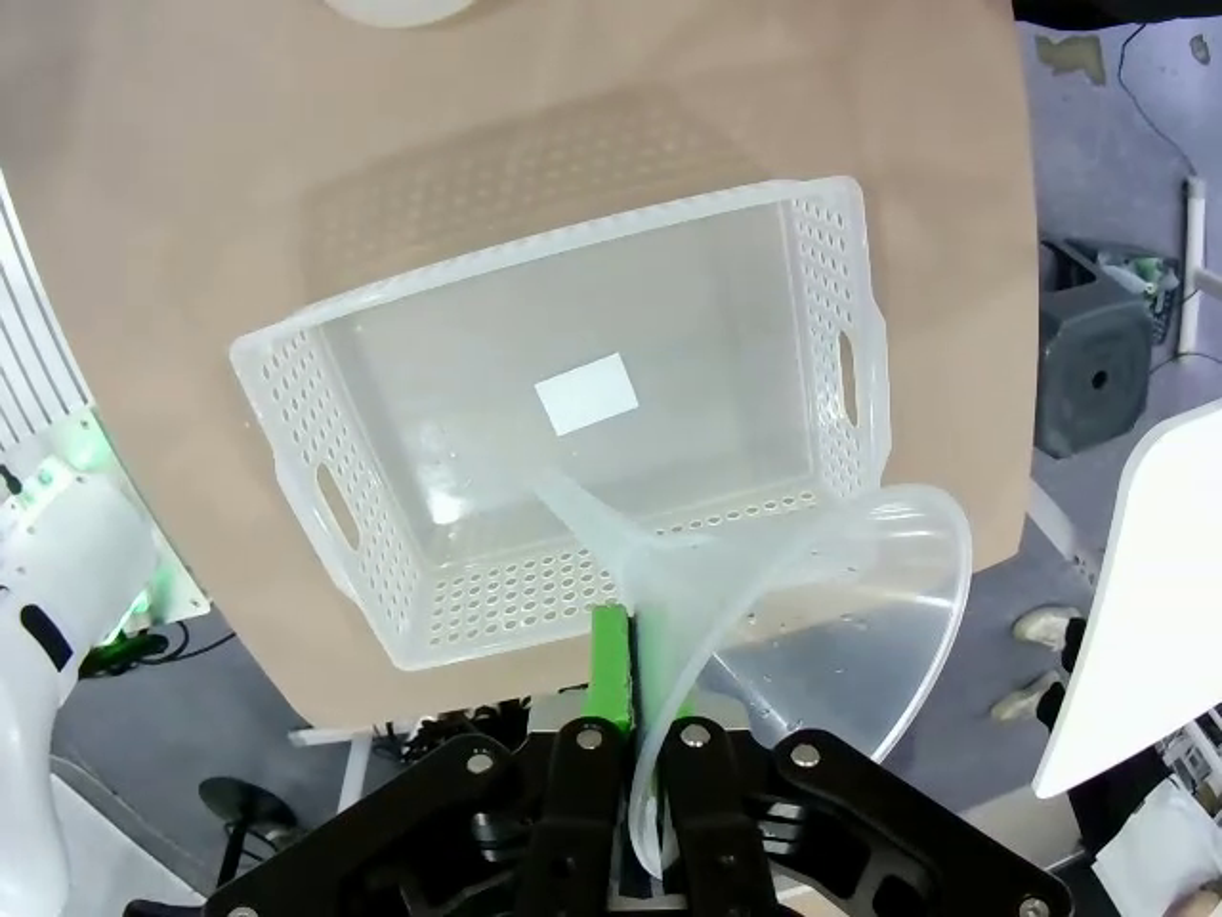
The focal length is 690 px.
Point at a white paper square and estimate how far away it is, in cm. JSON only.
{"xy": [592, 392], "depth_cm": 38.8}
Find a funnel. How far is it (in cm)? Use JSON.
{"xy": [816, 616], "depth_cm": 16.1}
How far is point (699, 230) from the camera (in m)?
0.346
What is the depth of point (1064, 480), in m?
1.431
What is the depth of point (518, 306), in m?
0.359
